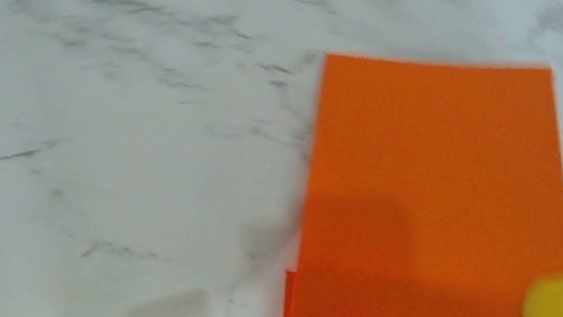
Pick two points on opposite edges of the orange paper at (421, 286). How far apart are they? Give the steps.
Real span ~ 8.3 cm
Endpoints: (297, 272), (522, 299)
Apparent span = sqrt((522 - 297)**2 + (299 - 272)**2) = 227 px
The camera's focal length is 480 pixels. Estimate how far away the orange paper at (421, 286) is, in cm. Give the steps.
Depth = focal length * real span / apparent span = 480 * 8.3 / 227 = 17.6 cm
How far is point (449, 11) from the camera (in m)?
0.258
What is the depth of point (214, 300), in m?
0.178
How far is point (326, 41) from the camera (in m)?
0.221
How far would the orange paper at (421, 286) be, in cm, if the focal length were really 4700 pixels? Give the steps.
Depth = focal length * real span / apparent span = 4700 * 8.3 / 227 = 171.9 cm
